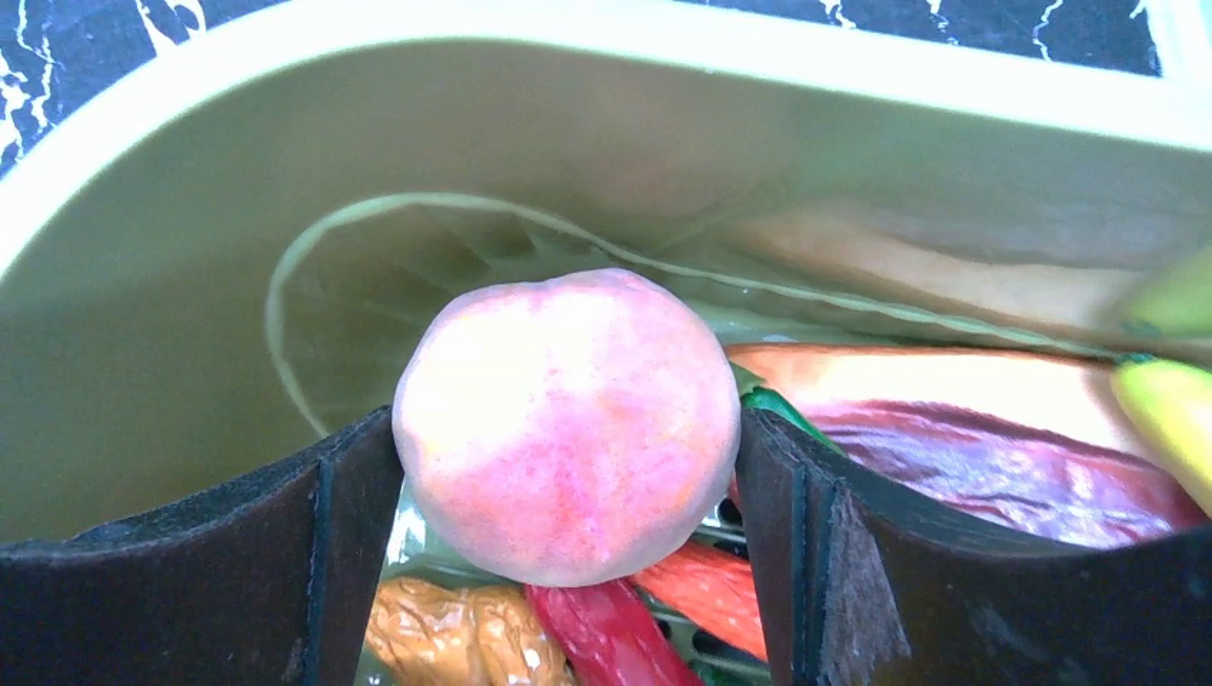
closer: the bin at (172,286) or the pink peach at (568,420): The bin.
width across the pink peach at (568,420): 0.071 m.
